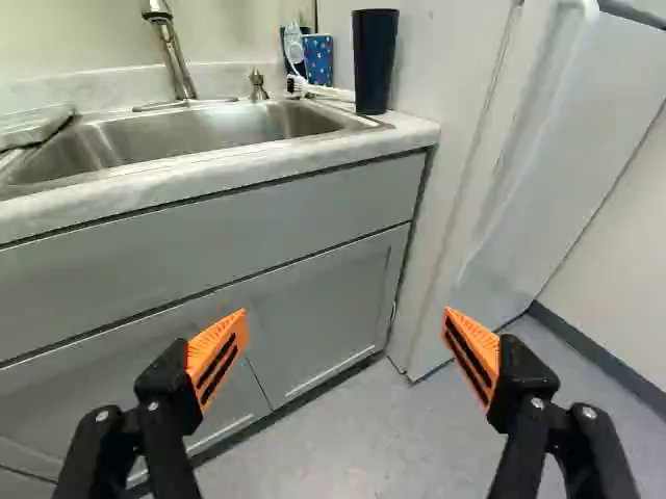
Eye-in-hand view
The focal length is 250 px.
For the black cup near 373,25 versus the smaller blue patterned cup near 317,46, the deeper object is the smaller blue patterned cup.
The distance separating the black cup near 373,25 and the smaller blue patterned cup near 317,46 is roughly 30 centimeters.
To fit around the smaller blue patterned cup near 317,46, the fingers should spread 8 centimeters.
